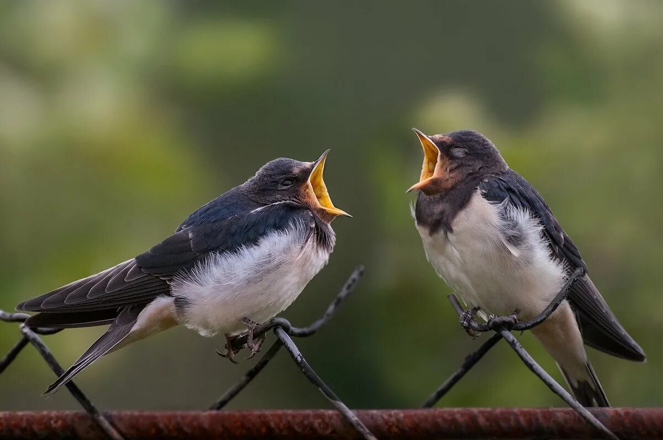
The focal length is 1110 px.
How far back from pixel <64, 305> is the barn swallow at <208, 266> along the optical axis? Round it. 7 cm.
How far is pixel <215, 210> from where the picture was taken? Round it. 47 cm.
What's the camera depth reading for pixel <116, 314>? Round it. 43 cm.
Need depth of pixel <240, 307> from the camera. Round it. 45 cm.
